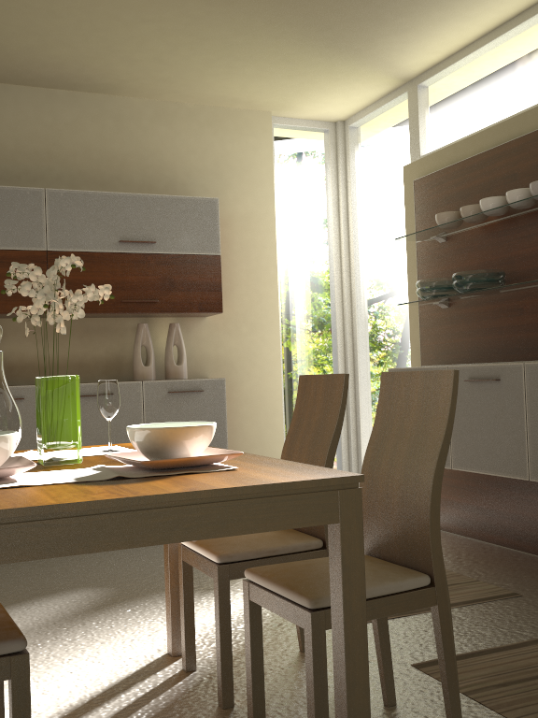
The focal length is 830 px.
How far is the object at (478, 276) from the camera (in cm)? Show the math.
Opposite edges: (451, 276), (505, 276)
True span ≈ 29.6 cm
Span in the image = 505 − 451 = 54 px
Distance from the camera = focal length × true span / span in the image = 830 × 29.6 / 54 = 455.0 cm
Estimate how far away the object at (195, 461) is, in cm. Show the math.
Opposite edges: (111, 458), (243, 453)
True span ≈ 34.3 cm
Span in the image = √((243 − 111)² + (458 − 453)²) = 132 px
Distance from the camera = focal length × true span / span in the image = 830 × 34.3 / 132 = 215.7 cm
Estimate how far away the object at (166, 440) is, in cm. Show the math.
Opposite edges: (127, 434), (216, 429)
True span ≈ 22.9 cm
Span in the image = √((216 − 127)² + (434 − 429)²) = 89 px
Distance from the camera = focal length × true span / span in the image = 830 × 22.9 / 89 = 213.6 cm
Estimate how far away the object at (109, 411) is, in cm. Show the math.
Opposite edges: (109, 379), (109, 450)
True span ≈ 23.0 cm
Span in the image = 450 − 379 = 71 px
Distance from the camera = focal length × true span / span in the image = 830 × 23.0 / 71 = 268.9 cm
